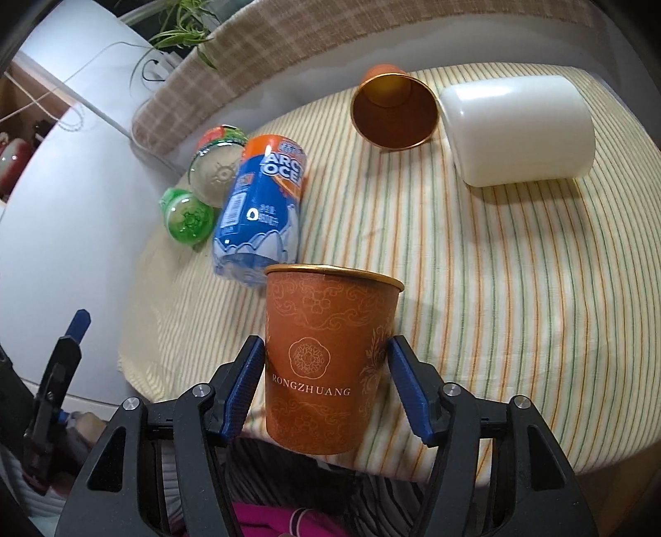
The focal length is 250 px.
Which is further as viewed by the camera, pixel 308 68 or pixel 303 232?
pixel 308 68

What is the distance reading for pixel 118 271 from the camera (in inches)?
16.84

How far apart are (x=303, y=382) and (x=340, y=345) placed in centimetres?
2.2

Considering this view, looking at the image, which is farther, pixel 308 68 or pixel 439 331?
pixel 308 68

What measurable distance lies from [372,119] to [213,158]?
0.159m

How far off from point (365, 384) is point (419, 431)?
3.8 cm

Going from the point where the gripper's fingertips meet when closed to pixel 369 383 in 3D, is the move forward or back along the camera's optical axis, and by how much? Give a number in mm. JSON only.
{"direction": "back", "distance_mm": 25}

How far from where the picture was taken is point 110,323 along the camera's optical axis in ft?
1.301

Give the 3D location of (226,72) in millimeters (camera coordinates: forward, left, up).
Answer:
(295, 163, 332)

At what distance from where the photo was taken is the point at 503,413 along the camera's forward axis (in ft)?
0.198

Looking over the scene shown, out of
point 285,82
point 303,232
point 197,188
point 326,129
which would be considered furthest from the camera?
point 285,82

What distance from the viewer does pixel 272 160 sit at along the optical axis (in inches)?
7.27

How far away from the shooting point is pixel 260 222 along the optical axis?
0.521ft

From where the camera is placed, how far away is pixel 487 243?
132mm

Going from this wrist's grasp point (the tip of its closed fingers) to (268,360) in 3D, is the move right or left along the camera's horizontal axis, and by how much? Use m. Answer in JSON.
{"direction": "left", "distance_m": 0.027}

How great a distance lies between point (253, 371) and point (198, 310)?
18.5 cm

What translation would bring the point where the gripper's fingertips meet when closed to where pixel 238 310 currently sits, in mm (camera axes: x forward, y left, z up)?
(85, 78, 5)

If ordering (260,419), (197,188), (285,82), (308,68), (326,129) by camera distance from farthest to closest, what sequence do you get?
1. (285,82)
2. (308,68)
3. (326,129)
4. (197,188)
5. (260,419)

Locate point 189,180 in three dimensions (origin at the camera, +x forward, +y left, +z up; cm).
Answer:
(23.0, 14.6, 10.1)

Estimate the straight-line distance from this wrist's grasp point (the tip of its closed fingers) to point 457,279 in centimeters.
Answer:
8.3

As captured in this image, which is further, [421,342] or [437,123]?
[437,123]

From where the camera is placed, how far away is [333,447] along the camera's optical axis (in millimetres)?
96

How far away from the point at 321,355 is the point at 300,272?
0.110ft

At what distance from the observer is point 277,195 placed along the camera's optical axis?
175mm

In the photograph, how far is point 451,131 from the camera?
0.112 m

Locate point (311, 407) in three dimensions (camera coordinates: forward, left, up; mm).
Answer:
(95, 6, -55)

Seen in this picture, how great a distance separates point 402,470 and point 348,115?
0.327 meters
